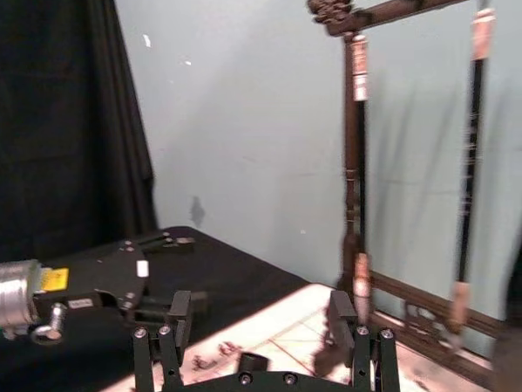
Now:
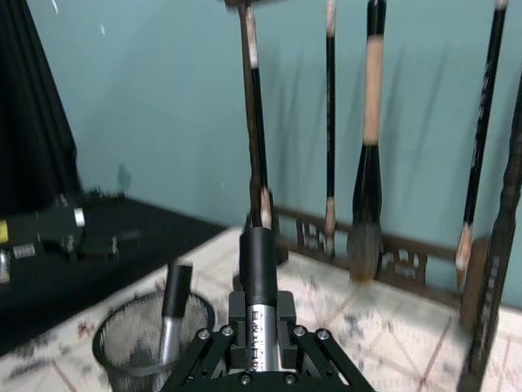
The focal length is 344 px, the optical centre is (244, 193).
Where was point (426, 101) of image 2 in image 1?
out of view
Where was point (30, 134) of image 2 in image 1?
[115, 161]
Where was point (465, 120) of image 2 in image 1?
out of view
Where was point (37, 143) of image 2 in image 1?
[120, 171]
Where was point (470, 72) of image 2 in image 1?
out of view
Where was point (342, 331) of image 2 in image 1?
out of view
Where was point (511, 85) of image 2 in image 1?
out of view
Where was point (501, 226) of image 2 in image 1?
out of view
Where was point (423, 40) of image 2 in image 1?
out of view
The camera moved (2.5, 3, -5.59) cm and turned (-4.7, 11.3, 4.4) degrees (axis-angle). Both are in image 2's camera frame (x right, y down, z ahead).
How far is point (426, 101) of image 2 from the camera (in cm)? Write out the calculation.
Match in image 1: out of view, so can't triangulate
Depth by eye: about 36.7 cm
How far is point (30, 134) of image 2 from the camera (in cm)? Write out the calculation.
Match in image 1: (115, 161)
Lens distortion: small
Corrected for the turn = (115, 161) rotated by (4.7, -11.3, -4.4) degrees = (25, 141)
Parallax in y = 141 - 134 = 7 px, too small to triangulate
Depth by eye: about 87.3 cm
